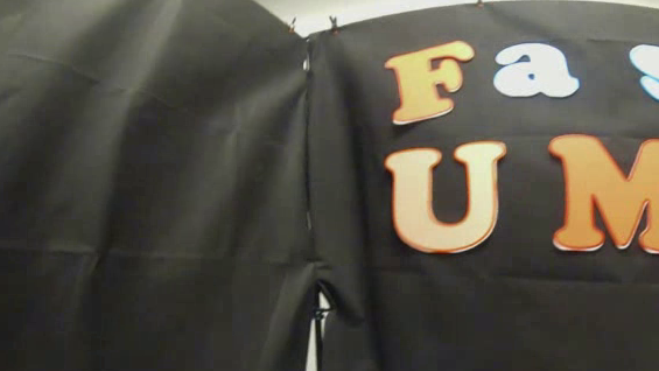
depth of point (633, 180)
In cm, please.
Maybe 74 cm.
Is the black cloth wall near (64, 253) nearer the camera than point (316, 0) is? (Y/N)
Y
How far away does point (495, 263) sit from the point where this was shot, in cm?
The depth is 94 cm.
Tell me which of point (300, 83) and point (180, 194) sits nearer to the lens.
Going with point (180, 194).
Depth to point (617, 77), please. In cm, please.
Looks like 83 cm.
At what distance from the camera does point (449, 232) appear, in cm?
About 104 cm.
